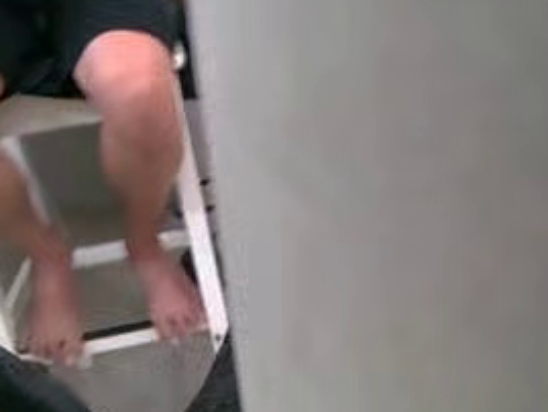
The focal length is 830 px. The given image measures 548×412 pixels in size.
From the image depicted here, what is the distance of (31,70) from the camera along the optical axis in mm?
1174

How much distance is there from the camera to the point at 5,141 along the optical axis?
1.19m

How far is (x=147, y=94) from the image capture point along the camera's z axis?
43.49 inches

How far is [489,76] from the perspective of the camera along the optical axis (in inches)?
1.85

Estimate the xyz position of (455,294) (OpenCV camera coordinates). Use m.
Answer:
(0.012, 0.006, 0.052)

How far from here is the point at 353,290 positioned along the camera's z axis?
0.06m

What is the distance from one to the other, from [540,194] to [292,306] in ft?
0.07

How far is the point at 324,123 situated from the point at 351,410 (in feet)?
0.07

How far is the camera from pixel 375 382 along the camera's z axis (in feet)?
0.19

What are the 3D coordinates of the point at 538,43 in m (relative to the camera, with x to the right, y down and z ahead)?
(0.015, -0.009, 0.045)

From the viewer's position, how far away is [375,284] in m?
0.06

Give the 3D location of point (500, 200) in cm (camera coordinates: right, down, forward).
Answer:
(1.4, 0.0, 4.9)

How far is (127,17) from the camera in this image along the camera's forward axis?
113.3 cm

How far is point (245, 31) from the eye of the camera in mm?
55
